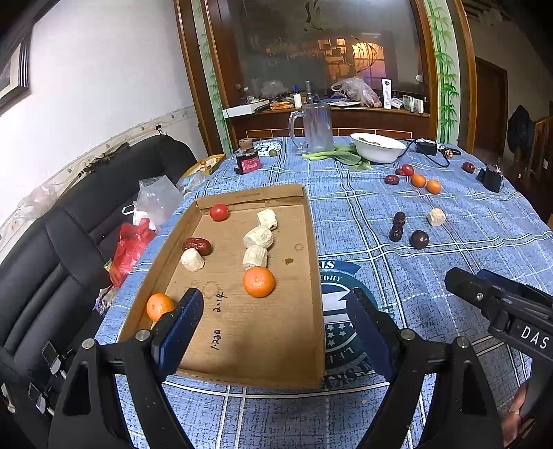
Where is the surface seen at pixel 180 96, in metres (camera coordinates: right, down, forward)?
(-0.770, -1.104, 1.334)

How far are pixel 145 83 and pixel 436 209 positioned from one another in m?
1.743

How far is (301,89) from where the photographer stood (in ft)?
3.548

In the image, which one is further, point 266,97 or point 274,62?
point 266,97

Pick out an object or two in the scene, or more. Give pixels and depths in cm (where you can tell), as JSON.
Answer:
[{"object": "cardboard tray", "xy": [313, 242], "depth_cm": 24.6}, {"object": "small red jar", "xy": [247, 161], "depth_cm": 50.6}, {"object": "tomato", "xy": [219, 211], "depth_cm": 35.7}, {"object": "red date", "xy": [197, 244], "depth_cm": 28.7}, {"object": "black sofa", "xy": [41, 256]}]

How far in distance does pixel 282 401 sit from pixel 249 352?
0.194 feet

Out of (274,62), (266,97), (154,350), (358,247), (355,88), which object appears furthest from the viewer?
(266,97)

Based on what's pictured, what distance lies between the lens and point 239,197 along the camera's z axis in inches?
14.64

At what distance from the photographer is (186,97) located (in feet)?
4.547

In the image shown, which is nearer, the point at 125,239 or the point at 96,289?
the point at 125,239

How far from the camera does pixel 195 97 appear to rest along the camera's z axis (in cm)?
120.6

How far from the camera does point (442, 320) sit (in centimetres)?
15.7

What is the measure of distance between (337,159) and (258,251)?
390 millimetres

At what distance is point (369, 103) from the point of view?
0.844 metres

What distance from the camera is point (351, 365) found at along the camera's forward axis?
0.510ft

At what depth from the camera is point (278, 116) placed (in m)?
1.072

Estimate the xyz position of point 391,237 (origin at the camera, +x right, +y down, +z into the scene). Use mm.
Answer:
(162, 6, 266)

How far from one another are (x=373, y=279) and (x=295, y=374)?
139 millimetres
